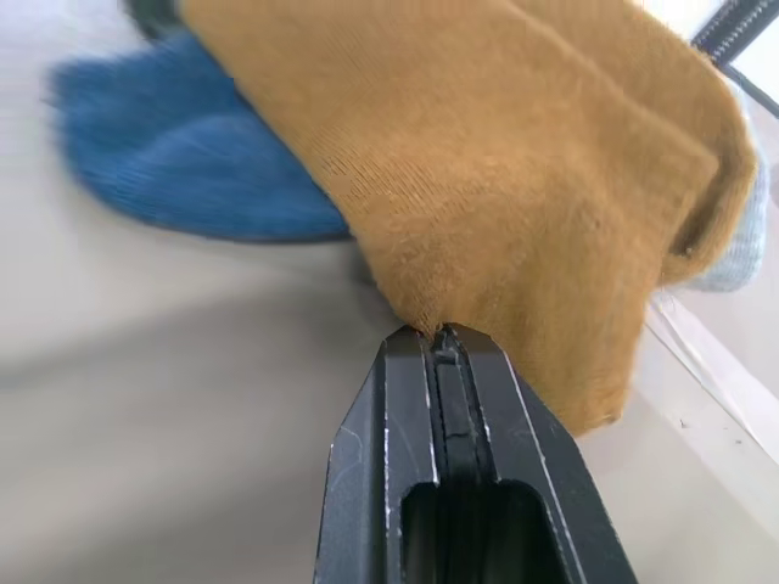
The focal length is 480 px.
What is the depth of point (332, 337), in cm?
10.8
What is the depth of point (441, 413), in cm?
6.7
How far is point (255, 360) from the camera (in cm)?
9.9
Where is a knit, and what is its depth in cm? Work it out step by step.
Pixel: (161, 136)
Endpoints: (124, 214), (252, 110)
Size in pixels = √((252 - 124)² + (214 - 110)²) = 165 px
True size ≈ 3.9 cm
Depth = focal length × true size / size in pixels = 480 × 3.9 / 165 = 11.3 cm
